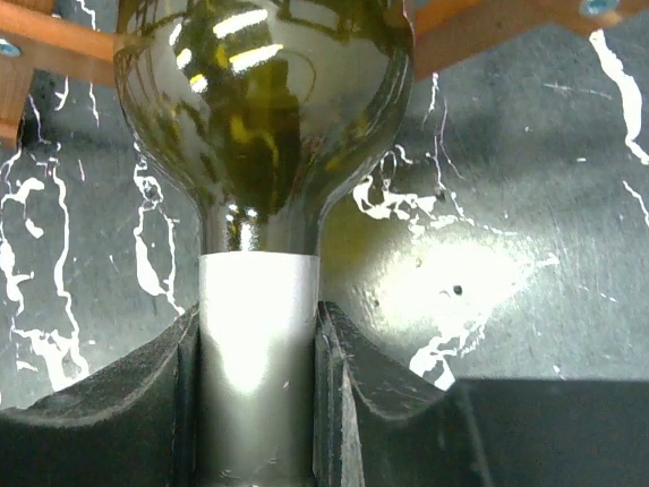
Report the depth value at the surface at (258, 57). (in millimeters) about 102 millimeters
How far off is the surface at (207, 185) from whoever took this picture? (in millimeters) about 116 millimeters
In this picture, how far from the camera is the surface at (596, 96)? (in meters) about 0.188 meters
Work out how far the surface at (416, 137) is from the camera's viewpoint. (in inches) about 7.7 inches
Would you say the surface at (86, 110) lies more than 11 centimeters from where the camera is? yes
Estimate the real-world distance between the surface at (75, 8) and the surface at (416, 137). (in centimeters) about 18.4 centimeters
